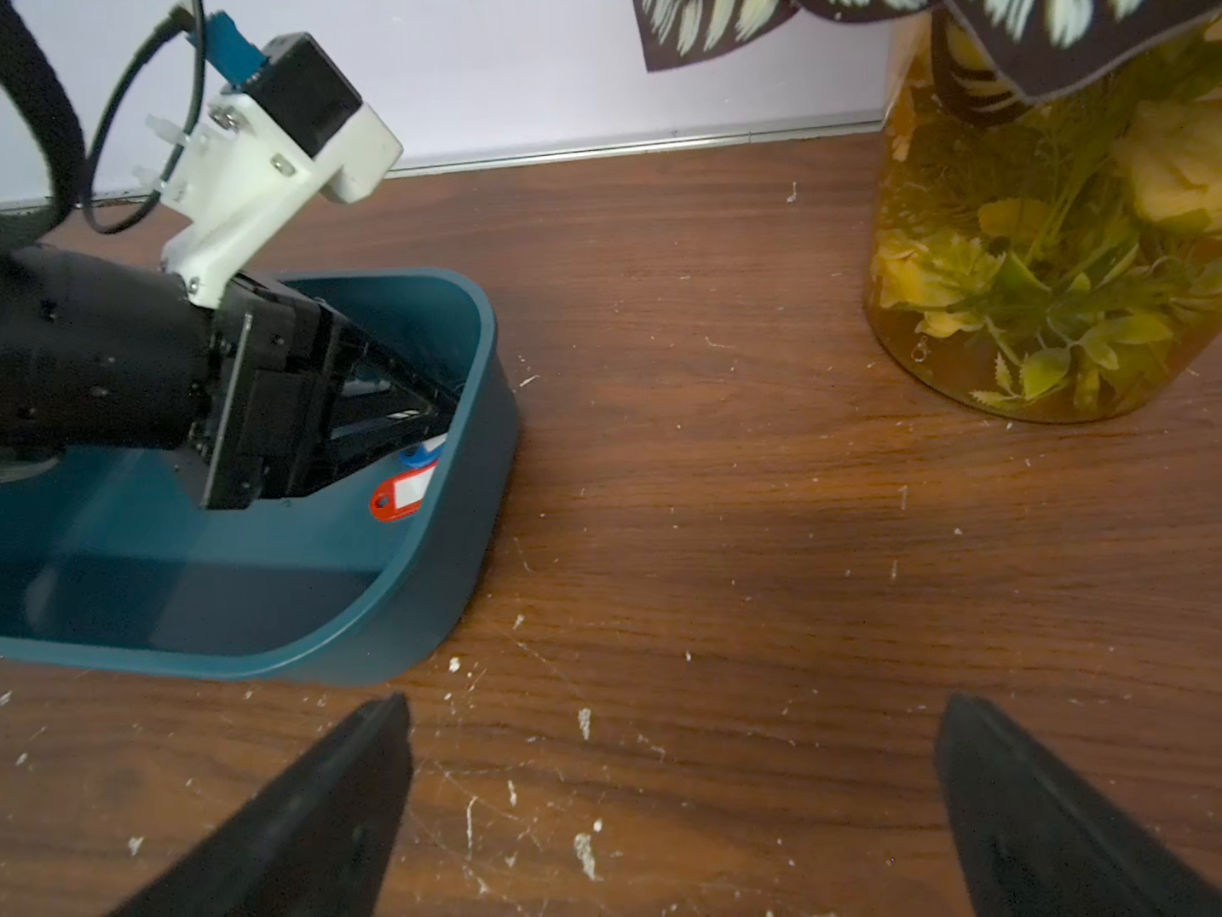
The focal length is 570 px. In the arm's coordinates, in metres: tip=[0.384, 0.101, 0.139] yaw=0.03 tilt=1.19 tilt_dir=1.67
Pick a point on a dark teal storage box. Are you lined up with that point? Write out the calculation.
Dark teal storage box: at (99, 578)
Spot straight below the gripper: (711, 838)
Gap right in the picture ~ -0.289 m
Gap up in the picture ~ 0.098 m
Picture right, in the arm's axes = (cos(yaw), sin(yaw)) = (cos(0.03), sin(0.03)) = (1.000, 0.030)
Picture up, in the arm's axes = (-sin(yaw), cos(yaw)) = (-0.030, 1.000)
Move = gap right * picture right + gap up * picture up = -0.289 * (1.000, 0.030) + 0.098 * (-0.030, 1.000) = (-0.292, 0.089) m
New position = tip + move = (0.384, 0.101) + (-0.292, 0.089) = (0.092, 0.190) m
Distance to move = sqrt((-0.292)**2 + 0.089**2) = 0.305 m
Lined up (within 0.02 m)? 0.305 >= 0.02, so no
